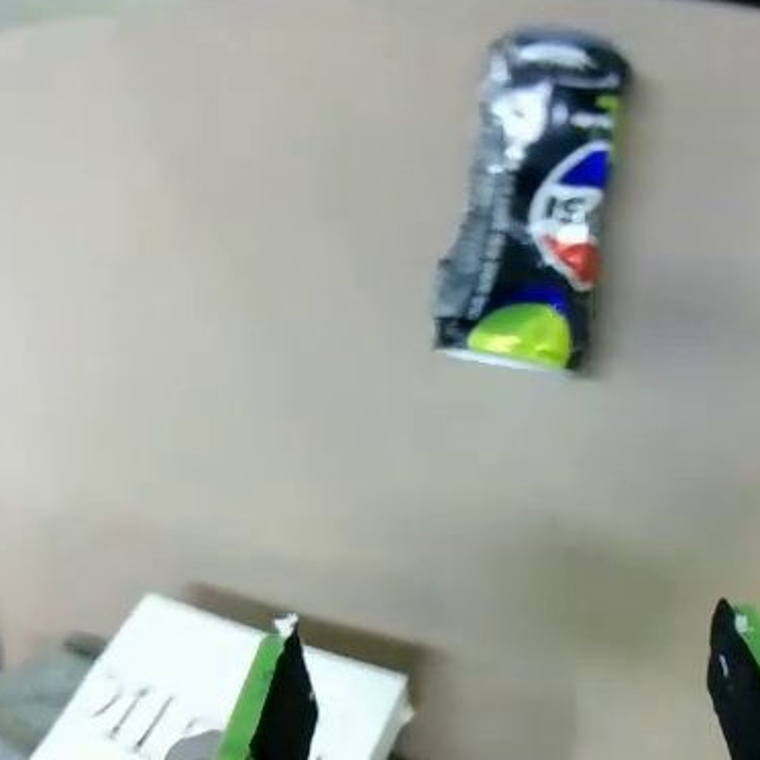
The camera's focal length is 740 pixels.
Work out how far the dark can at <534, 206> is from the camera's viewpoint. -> ~0.220 metres.
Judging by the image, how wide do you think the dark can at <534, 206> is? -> ~0.043 metres.
